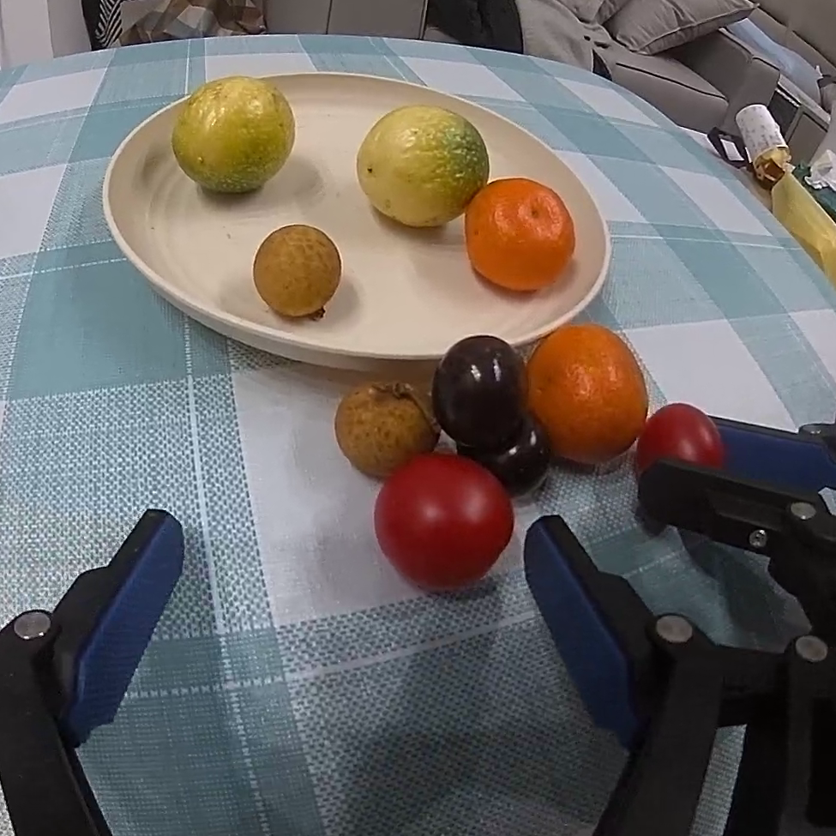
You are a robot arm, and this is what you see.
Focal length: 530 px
> Can the hand, opened 2 in, get around the dark round fruit at [482, 378]?
yes
> Which of the plate at [410, 293] and the dark round fruit at [482, 378] is the camera farther from? Reply in plain English.
I'd go with the plate.
> Calculate the distance from the plate at [410, 293] to the small brown fruit at [387, 424]. Reply in plain English.
Straight line: 2.8 in.
